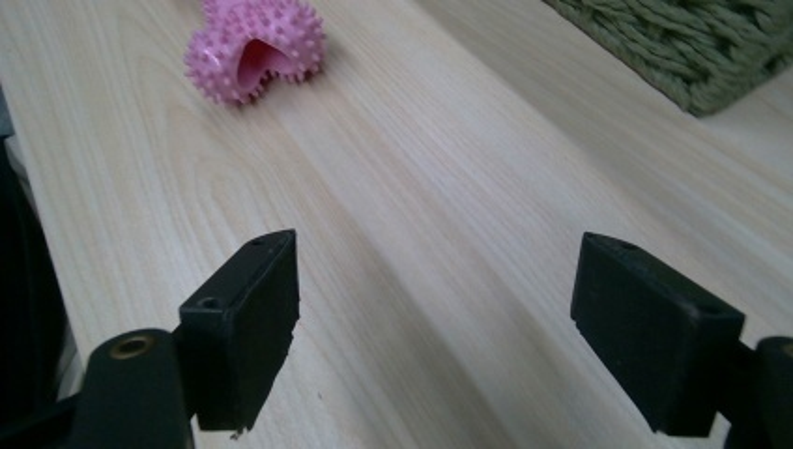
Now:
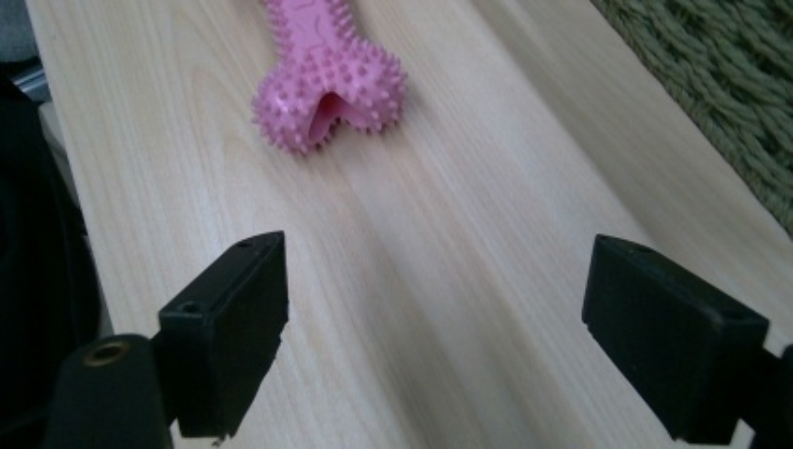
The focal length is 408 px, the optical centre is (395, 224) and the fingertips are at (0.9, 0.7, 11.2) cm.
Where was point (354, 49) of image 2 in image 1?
[271, 1]
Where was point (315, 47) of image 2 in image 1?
[237, 5]
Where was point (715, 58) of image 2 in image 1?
out of view
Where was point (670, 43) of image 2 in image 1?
out of view
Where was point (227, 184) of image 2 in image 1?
[170, 144]
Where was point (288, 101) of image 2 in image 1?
[214, 47]
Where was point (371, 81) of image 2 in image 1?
[287, 22]
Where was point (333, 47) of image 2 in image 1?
[253, 2]
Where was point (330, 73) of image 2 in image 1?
[251, 22]
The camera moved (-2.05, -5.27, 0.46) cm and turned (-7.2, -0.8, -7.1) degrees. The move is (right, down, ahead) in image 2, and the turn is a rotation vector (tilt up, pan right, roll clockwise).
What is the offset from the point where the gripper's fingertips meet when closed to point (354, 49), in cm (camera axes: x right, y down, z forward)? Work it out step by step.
Same point in image 1: (271, 1)
Lens distortion: small
With the camera's turn undone = (271, 1) rotated by (7.2, 0.8, 7.1) degrees = (301, -85)
Parallax in y = -85 - 49 = -134 px
Pixels from centre = -85 - 224 = -309 px
Depth = (focal length · move down - pixels from centre · move ahead) / parallax = (408 · (-5.27) - (-309) · 0.46) / (-134) = (-2150.16 - (-142.14)) / (-134) = -2008.02 / (-134) = 15.0 cm
Right of the camera = (x - centre x) · depth / focal length = (354 - 395) · 15.0 / 408 = -1.5 cm
Down from the camera = (y - centre y) · depth / focal length = (49 - 224) · 15.0 / 408 = -6.4 cm
Offset = (right, down, depth) - fingertips = (-1.5, -6.4, 15.0) - (0.9, 0.7, 11.2) = (-2.4, -7.1, 3.8) cm
Between the fingers? no
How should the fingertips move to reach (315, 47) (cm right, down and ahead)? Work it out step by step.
Same point in image 1: (237, 5)
Lens distortion: small
With the camera's turn undone = (237, 5) rotated by (7.2, 0.8, 7.1) degrees = (264, -84)
Parallax in y = -84 - 47 = -131 px
Pixels from centre = -84 - 224 = -308 px
Depth = (focal length · move down - pixels from centre · move ahead) / parallax = (408 · (-5.27) - (-308) · 0.46) / (-131) = (-2150.16 - (-141.68)) / (-131) = -2008.48 / (-131) = 15.3 cm
Right of the camera = (x - centre x) · depth / focal length = (315 - 395) · 15.3 / 408 = -3.0 cm
Down from the camera = (y - centre y) · depth / focal length = (47 - 224) · 15.3 / 408 = -6.6 cm
Offset = (right, down, depth) - fingertips = (-3.0, -6.6, 15.3) - (0.9, 0.7, 11.2) = (-3.9, -7.3, 4.1) cm
Between the fingers? no
